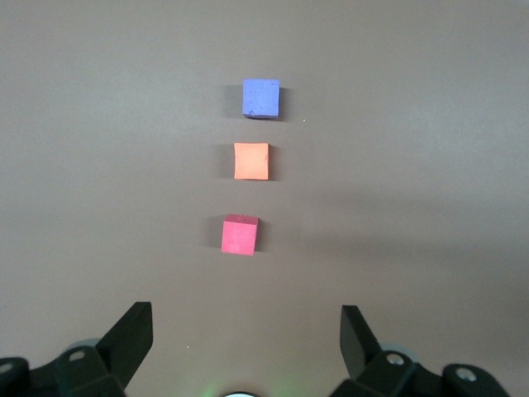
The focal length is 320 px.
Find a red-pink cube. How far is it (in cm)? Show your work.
Pixel: (240, 236)
Opposite edges: (222, 232), (257, 237)
Size in the image = √((257 − 222)² + (237 − 232)²) = 35 px
Real size ≈ 6.3 cm
Distance = focal length × real size / size in the image = 320 × 6.3 / 35 = 57.6 cm
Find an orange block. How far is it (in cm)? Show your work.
Pixel: (252, 160)
Opposite edges: (252, 143), (252, 179)
Size in the image = 179 − 143 = 36 px
Real size ≈ 6.3 cm
Distance = focal length × real size / size in the image = 320 × 6.3 / 36 = 56.0 cm
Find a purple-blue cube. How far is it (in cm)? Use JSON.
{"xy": [261, 98], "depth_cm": 54.0}
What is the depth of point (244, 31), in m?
0.58
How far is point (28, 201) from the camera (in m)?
0.64
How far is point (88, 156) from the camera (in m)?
0.62
